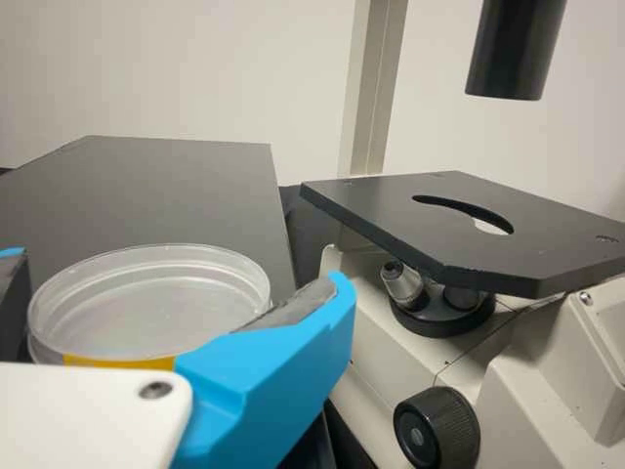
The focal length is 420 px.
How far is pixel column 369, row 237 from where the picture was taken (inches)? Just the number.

10.1

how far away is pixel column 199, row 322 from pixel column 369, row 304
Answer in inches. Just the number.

6.9

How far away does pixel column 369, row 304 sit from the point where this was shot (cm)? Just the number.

33.0

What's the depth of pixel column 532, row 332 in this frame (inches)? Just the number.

9.2

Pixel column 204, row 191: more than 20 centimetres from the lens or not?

Yes

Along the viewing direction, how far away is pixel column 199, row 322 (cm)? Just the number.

18.2

